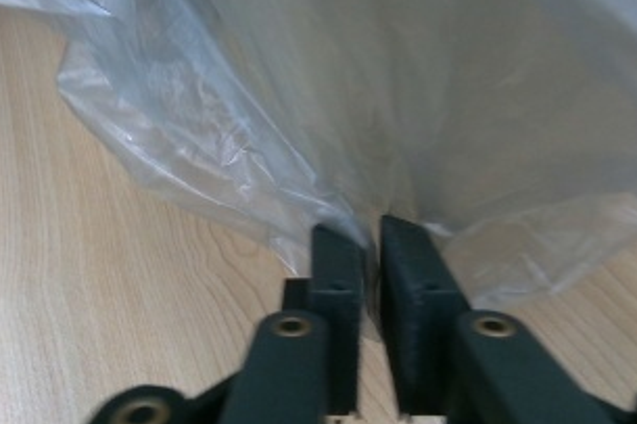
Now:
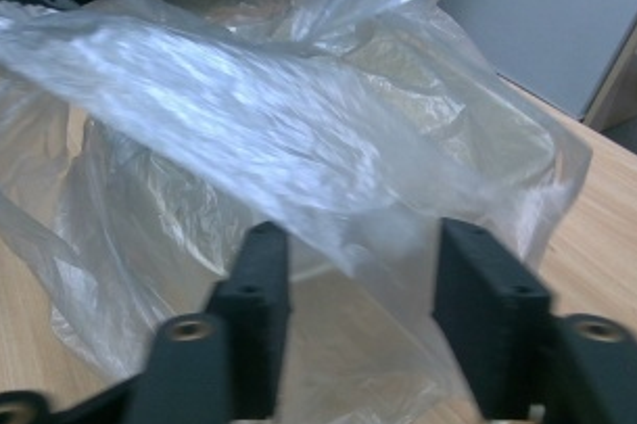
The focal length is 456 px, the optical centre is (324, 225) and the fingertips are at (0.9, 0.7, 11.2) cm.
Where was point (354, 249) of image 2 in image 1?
out of view
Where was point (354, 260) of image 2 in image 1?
out of view
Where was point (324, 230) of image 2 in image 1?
out of view
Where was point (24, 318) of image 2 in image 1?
[60, 135]
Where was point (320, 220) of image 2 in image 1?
out of view
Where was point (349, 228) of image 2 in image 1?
out of view
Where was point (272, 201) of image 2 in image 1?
out of view
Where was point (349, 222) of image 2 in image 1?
out of view
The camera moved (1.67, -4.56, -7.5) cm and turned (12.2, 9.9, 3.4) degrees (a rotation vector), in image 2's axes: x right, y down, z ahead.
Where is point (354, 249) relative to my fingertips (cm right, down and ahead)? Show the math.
Same point in image 1: out of view, so can't triangulate
Depth by eye ≈ 11.2 cm
Right of the camera = (x - centre x) * depth / focal length = (354 - 324) * 11.2 / 456 = 0.7 cm
Down from the camera = (y - centre y) * depth / focal length = (249 - 225) * 11.2 / 456 = 0.6 cm
Offset = (right, down, depth) - fingertips = (0.7, 0.6, 11.2) - (0.9, 0.7, 11.2) = (-0.2, -0.1, 0.0) cm
Between the fingers? yes
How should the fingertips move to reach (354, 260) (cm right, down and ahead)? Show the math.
Same point in image 1: out of view, so can't triangulate
Depth by eye ≈ 11.2 cm
Right of the camera = (x - centre x) * depth / focal length = (354 - 324) * 11.2 / 456 = 0.7 cm
Down from the camera = (y - centre y) * depth / focal length = (260 - 225) * 11.2 / 456 = 0.9 cm
Offset = (right, down, depth) - fingertips = (0.7, 0.9, 11.2) - (0.9, 0.7, 11.2) = (-0.2, 0.2, 0.0) cm
Between the fingers? yes
